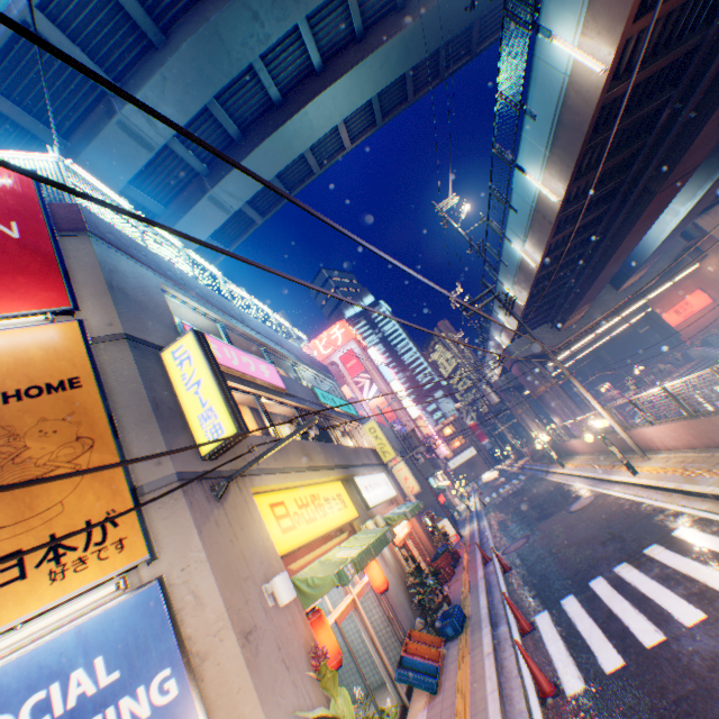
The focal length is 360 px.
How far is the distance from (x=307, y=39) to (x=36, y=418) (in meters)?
21.6

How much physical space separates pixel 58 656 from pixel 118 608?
0.62 m

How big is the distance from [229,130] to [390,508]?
70.4 ft

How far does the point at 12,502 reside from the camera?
4.64 m

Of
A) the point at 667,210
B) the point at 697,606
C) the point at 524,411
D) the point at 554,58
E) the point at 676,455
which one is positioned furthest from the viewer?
the point at 524,411

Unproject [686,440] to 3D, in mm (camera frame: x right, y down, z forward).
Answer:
(10732, 2669, 11781)

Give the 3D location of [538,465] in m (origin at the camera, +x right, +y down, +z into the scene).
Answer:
(15.46, 9.16, 31.02)

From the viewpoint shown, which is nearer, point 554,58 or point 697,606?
point 697,606

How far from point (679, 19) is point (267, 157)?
18074 millimetres

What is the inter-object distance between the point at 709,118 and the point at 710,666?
14.3 m

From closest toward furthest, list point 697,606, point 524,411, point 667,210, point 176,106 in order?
point 697,606 → point 176,106 → point 667,210 → point 524,411

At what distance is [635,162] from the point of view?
13594 mm

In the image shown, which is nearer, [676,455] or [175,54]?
[676,455]

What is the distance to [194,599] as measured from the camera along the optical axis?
4.92 meters

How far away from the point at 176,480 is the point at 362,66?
22.8 metres

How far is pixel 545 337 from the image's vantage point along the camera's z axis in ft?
96.7

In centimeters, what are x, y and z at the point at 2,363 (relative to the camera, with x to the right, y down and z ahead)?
(-552, 6, 556)

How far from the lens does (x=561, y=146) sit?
11945 millimetres

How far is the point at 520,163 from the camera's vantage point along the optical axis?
562 inches

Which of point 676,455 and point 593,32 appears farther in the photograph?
point 676,455

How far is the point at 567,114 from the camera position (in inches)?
429

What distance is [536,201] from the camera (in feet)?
49.2

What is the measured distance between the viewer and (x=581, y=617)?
7.51 metres
